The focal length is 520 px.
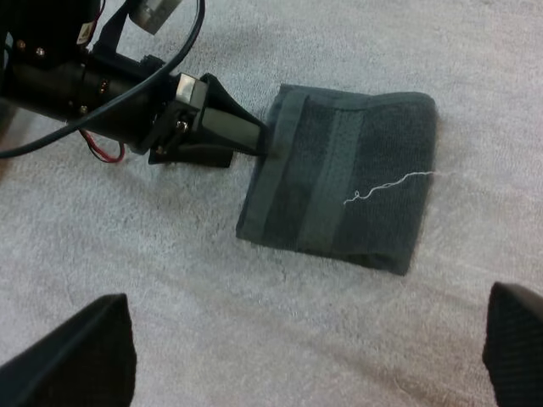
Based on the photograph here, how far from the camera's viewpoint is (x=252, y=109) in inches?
19.19

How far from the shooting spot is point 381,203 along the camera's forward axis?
413 millimetres

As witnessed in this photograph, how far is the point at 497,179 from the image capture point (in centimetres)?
42.1

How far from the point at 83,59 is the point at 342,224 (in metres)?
0.221

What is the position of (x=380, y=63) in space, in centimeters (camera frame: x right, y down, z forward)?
(9.4, -13.6, 47.4)

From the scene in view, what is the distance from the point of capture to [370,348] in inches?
15.79

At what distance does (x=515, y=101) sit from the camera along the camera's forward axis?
0.438 m

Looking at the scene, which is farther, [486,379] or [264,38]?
[264,38]

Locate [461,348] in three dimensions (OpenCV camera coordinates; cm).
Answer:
(13.7, 10.2, 38.8)

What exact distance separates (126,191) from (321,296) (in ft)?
0.689

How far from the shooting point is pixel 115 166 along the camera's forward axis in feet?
1.637

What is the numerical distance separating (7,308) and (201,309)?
0.188 meters

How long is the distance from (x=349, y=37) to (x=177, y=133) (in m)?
0.208

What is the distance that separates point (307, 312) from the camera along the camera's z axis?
41.9 cm

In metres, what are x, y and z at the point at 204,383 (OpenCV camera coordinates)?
(-0.059, 0.139, 0.418)

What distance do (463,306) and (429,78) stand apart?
0.201m

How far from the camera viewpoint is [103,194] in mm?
492

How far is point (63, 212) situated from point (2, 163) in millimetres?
95

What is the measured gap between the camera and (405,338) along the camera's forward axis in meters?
0.398
